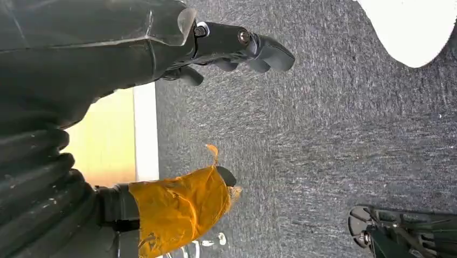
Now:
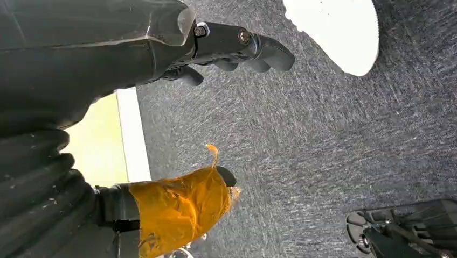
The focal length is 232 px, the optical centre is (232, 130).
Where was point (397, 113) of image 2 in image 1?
[440, 116]
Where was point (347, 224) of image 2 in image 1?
[350, 217]
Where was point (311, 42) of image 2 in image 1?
[359, 15]
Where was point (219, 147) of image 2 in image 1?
[231, 112]
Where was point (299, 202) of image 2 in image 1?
[304, 184]
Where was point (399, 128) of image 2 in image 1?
[436, 133]
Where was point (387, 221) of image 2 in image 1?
[394, 225]
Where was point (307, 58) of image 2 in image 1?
[350, 34]
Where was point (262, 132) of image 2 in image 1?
[281, 106]
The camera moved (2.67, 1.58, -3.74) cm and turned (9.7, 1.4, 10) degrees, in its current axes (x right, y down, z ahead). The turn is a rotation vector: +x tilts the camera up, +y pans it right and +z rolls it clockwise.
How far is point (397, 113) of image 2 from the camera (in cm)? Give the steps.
In image 1: (440, 116)
Lens distortion: small
Without the rotation = (440, 116) rotated by (-9.7, -1.4, -10) degrees = (426, 121)
Parallax in x = 426 - 397 = 29 px
Pixels from centre = 426 - 232 = 194 px
Depth = (focal length * move right - pixels from centre * move ahead) / parallax = (232 * 2.67 - 194 * (-3.74)) / 29 = (619.44 - (-725.56)) / 29 = 1345 / 29 = 46.4 cm
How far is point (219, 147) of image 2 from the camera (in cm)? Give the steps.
In image 1: (231, 112)
Lens distortion: small
Without the rotation = (231, 112) rotated by (-9.7, -1.4, -10) degrees = (226, 152)
Parallax in x = 226 - 219 = 7 px, too small to triangulate
Depth by eye ≈ 85.7 cm
